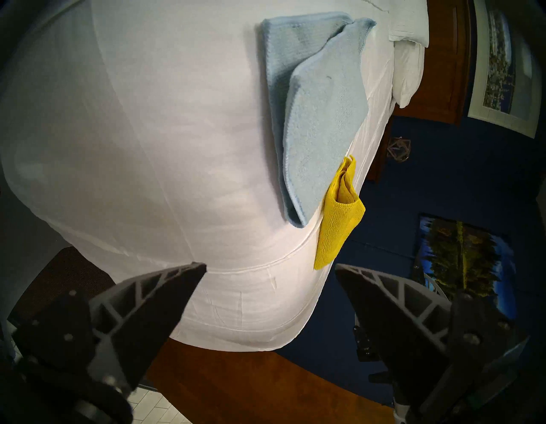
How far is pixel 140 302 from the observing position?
0.211 ft

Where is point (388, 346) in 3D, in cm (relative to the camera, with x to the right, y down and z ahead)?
(4.3, 5.0, 6.8)

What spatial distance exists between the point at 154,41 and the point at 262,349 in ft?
1.917

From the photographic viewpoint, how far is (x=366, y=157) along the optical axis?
72.1 cm

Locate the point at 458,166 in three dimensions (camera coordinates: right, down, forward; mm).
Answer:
(1748, -409, 1668)

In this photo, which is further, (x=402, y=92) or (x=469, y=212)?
(x=469, y=212)

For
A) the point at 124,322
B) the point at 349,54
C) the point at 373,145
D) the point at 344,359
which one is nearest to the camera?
the point at 124,322

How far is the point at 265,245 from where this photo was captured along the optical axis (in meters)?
0.190

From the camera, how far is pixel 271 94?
4.46 inches

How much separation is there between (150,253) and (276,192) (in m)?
0.143

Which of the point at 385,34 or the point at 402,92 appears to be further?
the point at 402,92

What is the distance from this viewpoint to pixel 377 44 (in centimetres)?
54.1

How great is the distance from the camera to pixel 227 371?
80.6 centimetres

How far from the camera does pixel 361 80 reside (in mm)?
229

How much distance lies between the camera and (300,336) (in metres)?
1.165

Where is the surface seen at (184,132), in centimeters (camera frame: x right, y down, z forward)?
(-4.5, -4.1, 10.4)

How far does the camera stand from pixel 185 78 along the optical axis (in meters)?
0.088

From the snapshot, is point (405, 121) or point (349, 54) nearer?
point (349, 54)

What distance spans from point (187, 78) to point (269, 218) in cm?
11.5

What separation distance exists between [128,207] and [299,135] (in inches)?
5.39

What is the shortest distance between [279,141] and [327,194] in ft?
0.468

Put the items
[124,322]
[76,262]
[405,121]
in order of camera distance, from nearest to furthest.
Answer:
1. [124,322]
2. [76,262]
3. [405,121]

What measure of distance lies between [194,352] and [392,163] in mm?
2304
